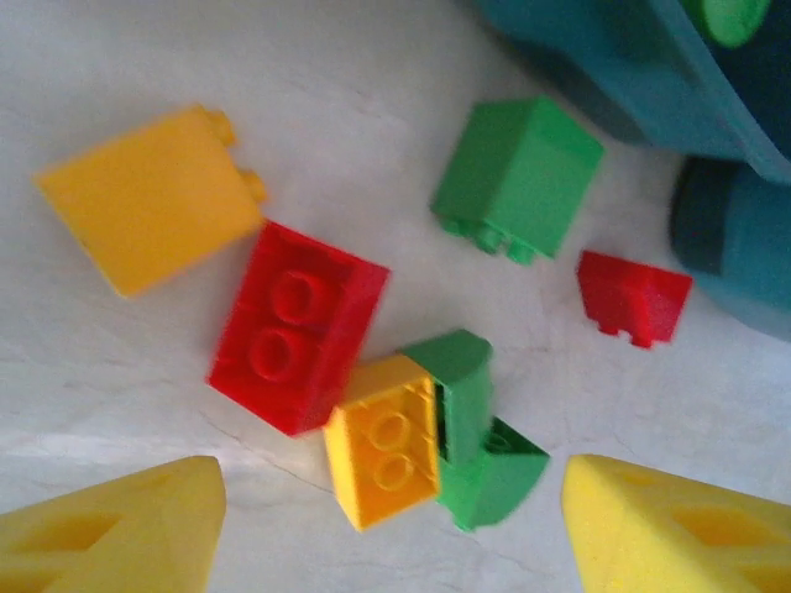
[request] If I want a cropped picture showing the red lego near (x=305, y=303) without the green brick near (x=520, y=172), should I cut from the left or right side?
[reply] right
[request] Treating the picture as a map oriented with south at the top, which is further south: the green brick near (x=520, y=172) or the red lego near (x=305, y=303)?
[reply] the green brick
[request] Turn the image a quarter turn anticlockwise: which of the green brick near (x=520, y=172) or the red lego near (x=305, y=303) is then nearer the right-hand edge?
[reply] the red lego
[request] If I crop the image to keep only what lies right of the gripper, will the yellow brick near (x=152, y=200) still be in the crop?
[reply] no
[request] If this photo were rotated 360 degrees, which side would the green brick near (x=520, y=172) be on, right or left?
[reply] right
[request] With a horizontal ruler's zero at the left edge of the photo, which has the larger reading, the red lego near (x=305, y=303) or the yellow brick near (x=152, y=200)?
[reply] the red lego
